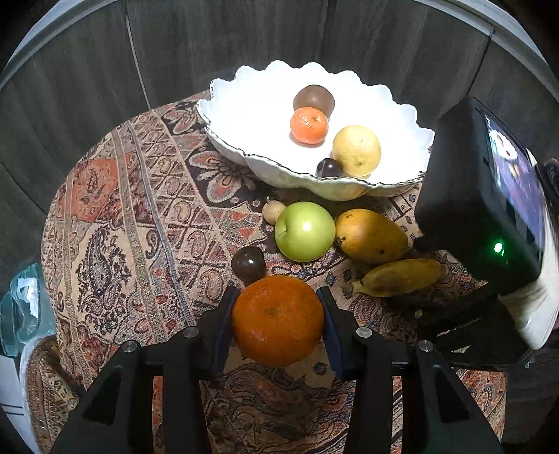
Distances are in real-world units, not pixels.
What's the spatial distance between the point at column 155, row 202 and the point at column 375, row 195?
The 3D distance between the point at column 155, row 202 and the point at column 375, row 195 comes to 8.7 inches.
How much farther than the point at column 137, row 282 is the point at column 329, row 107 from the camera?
The point at column 329, row 107 is farther from the camera than the point at column 137, row 282 by 3.2 inches.
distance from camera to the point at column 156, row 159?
Relative to the camera, the point at column 156, row 159 sits at a depth of 9.2 inches.
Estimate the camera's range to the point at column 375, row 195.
Measured from the camera, the point at column 375, row 195 is 7.0 inches away.
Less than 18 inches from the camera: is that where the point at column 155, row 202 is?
Yes.
